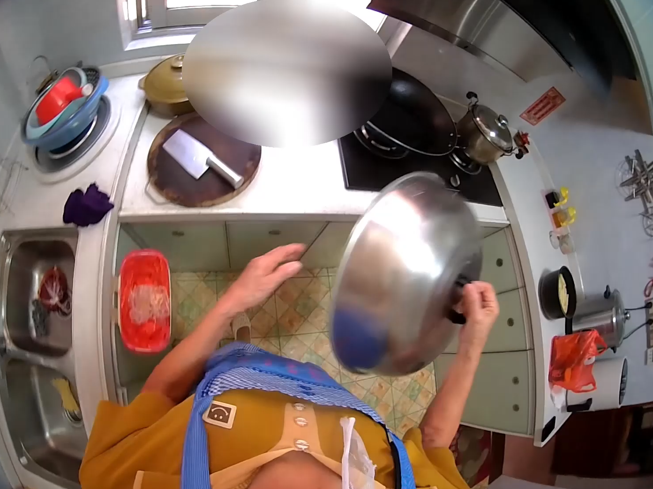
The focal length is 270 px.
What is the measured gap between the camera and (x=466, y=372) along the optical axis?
366 millimetres

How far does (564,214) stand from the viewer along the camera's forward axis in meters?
1.053

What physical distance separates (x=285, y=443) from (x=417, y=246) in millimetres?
310

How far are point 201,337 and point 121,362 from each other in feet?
1.324

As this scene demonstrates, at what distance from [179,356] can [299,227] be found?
0.651 meters

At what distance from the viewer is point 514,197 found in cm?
127.2

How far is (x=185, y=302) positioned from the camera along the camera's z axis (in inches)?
47.77

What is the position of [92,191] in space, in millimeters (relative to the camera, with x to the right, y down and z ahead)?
(-620, -141, 508)

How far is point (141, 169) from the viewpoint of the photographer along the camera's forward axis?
0.613 m

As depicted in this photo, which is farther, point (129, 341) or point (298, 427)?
point (129, 341)

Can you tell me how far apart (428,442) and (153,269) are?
759 mm

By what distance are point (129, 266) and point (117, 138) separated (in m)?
0.370

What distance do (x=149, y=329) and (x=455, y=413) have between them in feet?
2.367

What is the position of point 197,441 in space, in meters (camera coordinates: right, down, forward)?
(-0.104, 0.159, 0.157)

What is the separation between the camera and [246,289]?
14.43 inches

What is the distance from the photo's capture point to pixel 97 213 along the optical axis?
49.8 centimetres

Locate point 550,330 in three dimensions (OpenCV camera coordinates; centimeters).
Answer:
(99.0, 38.0, 84.7)

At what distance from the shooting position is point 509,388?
948mm

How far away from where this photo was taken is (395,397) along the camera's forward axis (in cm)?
137.2
